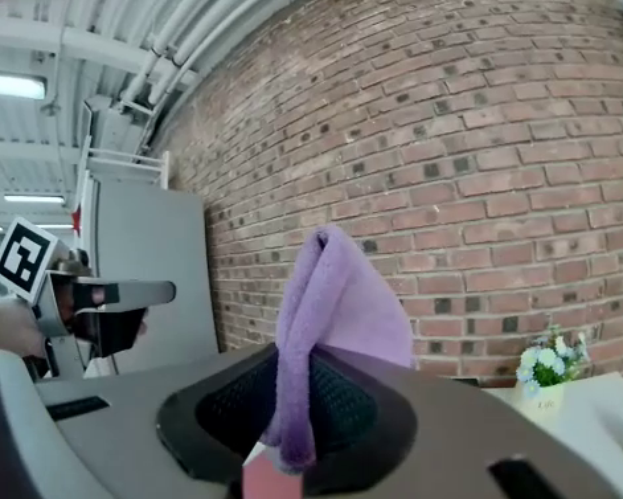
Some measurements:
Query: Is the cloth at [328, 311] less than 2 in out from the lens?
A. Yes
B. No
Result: B.
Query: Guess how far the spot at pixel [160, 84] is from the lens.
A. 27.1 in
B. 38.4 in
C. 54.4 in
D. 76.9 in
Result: B.
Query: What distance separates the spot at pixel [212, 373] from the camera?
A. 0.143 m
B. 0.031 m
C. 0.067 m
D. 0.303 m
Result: C.
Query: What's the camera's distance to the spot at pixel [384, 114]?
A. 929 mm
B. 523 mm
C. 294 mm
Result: B.
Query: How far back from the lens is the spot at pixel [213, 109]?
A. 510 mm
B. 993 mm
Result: B.
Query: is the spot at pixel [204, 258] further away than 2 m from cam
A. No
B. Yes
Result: A.
